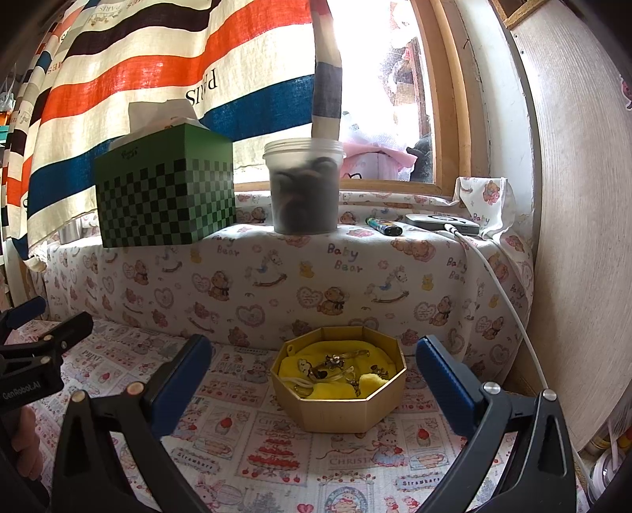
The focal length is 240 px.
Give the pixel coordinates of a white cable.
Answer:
(478, 252)

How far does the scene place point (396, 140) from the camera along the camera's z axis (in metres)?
0.384

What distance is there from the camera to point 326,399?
0.155 metres

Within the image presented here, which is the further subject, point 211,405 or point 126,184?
point 126,184

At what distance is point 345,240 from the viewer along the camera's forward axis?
23.9cm

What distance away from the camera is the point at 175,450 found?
130 mm

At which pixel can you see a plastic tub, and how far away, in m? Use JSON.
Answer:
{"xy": [304, 185], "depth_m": 0.243}

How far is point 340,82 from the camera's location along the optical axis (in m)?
0.209

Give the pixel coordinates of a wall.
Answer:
[572, 236]

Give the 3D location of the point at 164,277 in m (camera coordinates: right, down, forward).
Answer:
(-0.195, 0.014, 0.272)

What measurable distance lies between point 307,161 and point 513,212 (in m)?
0.263

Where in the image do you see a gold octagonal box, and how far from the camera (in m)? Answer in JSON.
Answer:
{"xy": [339, 410], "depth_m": 0.155}

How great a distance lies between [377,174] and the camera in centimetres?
39.5

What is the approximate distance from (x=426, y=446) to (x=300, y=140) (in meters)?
0.307

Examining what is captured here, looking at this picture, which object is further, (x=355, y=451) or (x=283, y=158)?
(x=283, y=158)

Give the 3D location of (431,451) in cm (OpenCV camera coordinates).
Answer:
(9.5, 15.1, 13.7)

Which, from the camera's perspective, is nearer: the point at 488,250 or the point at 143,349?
the point at 488,250

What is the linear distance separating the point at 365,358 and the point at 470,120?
0.385 m

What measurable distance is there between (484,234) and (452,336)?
131 mm

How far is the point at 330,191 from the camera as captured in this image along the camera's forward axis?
0.254 m

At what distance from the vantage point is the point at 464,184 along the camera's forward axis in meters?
0.297

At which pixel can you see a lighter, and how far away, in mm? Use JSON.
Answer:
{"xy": [383, 225], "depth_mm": 257}
